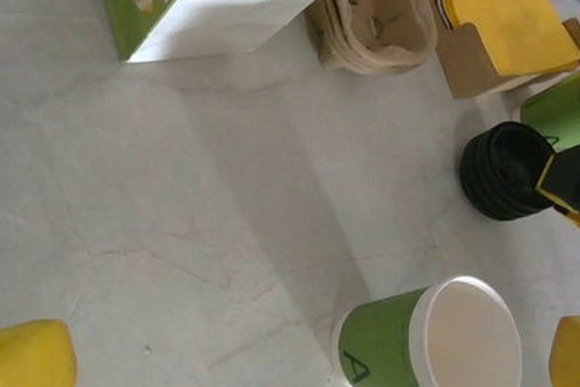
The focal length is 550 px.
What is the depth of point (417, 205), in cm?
49.6
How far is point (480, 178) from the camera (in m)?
0.505
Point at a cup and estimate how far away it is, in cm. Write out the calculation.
Pixel: (468, 347)
Edges: (345, 314), (520, 366)
Span in the image = √((520 − 345)² + (366 − 314)²) = 183 px
Physical span ≈ 12.0 cm
Depth = focal length × physical span ÷ span in the image = 550 × 12.0 ÷ 183 = 36.1 cm
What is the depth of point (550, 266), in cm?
57.9
